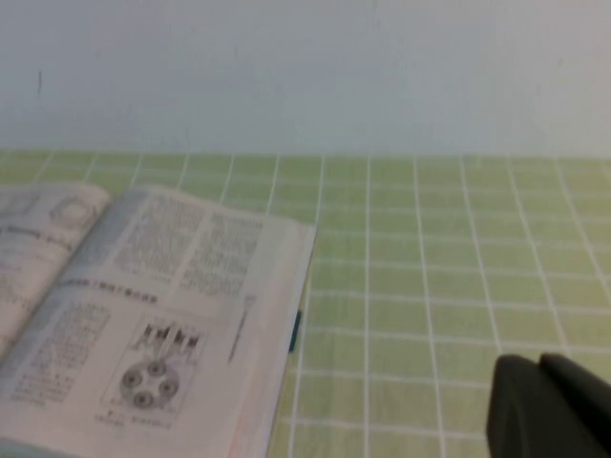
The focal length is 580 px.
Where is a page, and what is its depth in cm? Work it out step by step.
Location: (163, 316)
Edges: (37, 309), (283, 364)
Apparent size = sqrt((283 - 37)^2 + (364 - 309)^2) = 252 px
True size: about 18.5 cm
Distance from the camera = focal length * true size / apparent size = 580 * 18.5 / 252 = 42.6 cm
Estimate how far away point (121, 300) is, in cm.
43.4
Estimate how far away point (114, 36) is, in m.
0.538
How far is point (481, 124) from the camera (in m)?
0.593
